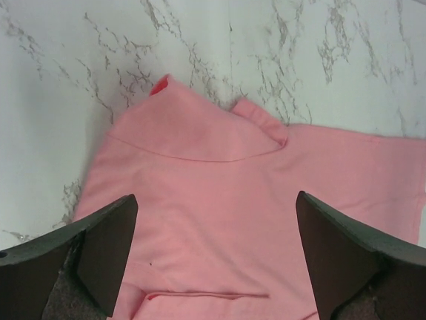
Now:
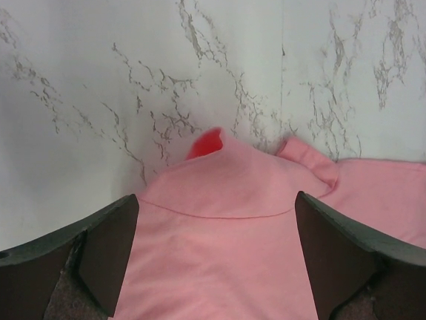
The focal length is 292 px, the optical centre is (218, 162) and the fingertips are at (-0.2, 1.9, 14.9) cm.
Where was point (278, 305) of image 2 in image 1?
[239, 249]
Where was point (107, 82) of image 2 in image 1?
[80, 43]
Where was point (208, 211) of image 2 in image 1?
[167, 150]
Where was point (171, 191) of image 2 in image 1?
[133, 129]
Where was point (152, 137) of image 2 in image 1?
[119, 90]
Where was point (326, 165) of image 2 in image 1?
[276, 126]
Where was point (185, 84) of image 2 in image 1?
[145, 49]
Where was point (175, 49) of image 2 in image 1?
[136, 20]
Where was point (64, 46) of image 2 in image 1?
[45, 13]
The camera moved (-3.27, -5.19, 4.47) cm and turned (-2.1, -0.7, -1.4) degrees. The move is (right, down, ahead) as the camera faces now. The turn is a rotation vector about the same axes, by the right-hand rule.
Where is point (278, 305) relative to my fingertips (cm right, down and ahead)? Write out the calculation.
Same point in image 1: (239, 249)
Lens distortion: small
With the camera's turn undone = (239, 249) rotated by (2.1, 0.7, 1.4) degrees = (240, 238)
Shift in y = 238 - 305 = -67 px
Pixels from centre = 238 - 162 = 76 px
Depth = (focal length × move down - pixels from centre × move ahead) / shift = (292 × (-5.19) - 76 × 4.47) / (-67) = (-1515.48 - 339.72) / (-67) = -1855.2 / (-67) = 27.7 cm
Right of the camera ≈ 5.8 cm
Down from the camera ≈ 13.8 cm
Offset = (right, down, depth) - fingertips = (5.8, 13.8, 27.7) - (-0.2, 1.9, 14.9) = (6.0, 11.9, 12.8) cm
Is that point where the fingertips would close? no
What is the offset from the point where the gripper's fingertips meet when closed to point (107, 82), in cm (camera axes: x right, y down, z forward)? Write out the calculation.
Same point in image 1: (80, 43)
Lens distortion: small
With the camera's turn undone = (80, 43) rotated by (2.1, 0.7, 1.4) degrees = (85, 28)
Shift in y = 28 - 82 = -54 px
Pixels from centre = 28 - 162 = -134 px
Depth = (focal length × move down - pixels from centre × move ahead) / shift = (292 × (-5.19) - (-134) × 4.47) / (-54) = (-1515.48 - (-598.98)) / (-54) = -916.5 / (-54) = 17.0 cm
Right of the camera = (x - centre x) × depth / focal length = (107 - 218) × 17.0 / 292 = -6.5 cm
Down from the camera = (y - centre y) × depth / focal length = (82 - 162) × 17.0 / 292 = -4.7 cm
Offset = (right, down, depth) - fingertips = (-6.5, -4.7, 17.0) - (-0.2, 1.9, 14.9) = (-6.3, -6.6, 2.1) cm
Is that point where the fingertips would close? no
